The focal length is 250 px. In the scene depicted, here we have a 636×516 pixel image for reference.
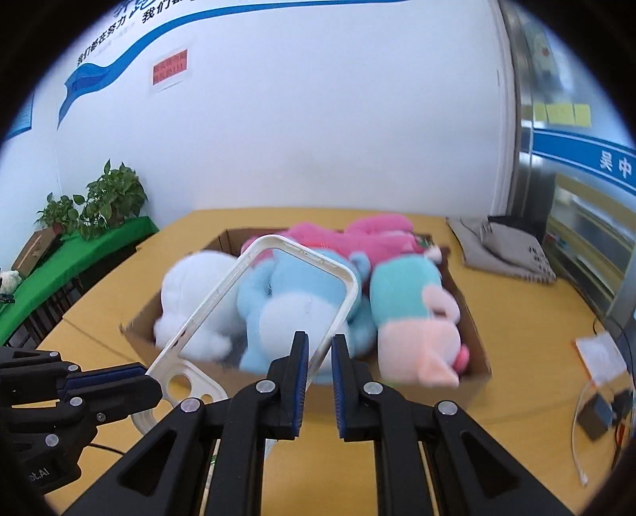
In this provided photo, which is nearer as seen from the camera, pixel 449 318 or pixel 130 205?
pixel 449 318

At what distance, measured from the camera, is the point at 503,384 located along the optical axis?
0.245 meters

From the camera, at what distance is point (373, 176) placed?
82.0cm

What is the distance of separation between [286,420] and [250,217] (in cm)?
85.2

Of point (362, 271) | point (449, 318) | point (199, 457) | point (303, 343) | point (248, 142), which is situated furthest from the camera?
point (248, 142)

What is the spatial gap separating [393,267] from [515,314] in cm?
31.6

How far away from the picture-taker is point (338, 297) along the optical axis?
0.901ft

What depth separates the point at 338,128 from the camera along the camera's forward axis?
746 millimetres

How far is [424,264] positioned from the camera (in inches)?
10.64

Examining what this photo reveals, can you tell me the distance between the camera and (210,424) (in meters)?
0.062

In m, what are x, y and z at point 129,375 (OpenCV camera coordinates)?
(-0.100, 0.053, 0.091)

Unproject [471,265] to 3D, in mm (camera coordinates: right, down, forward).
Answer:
(366, -22, 507)

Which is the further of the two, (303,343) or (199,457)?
(303,343)

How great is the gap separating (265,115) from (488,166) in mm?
862

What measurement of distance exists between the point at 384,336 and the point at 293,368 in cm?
18.9

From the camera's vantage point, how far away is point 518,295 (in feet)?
1.350

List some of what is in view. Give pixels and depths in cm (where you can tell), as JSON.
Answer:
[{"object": "teal-and-pink plush", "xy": [413, 318], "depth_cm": 24.1}, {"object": "cardboard box", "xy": [479, 357], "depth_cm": 21.2}, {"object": "pink plush", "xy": [358, 234], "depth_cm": 41.8}, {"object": "clear phone case", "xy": [278, 306]}, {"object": "white cable", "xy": [573, 432]}, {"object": "white plush", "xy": [191, 290], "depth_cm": 27.8}]

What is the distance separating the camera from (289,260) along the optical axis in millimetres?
292
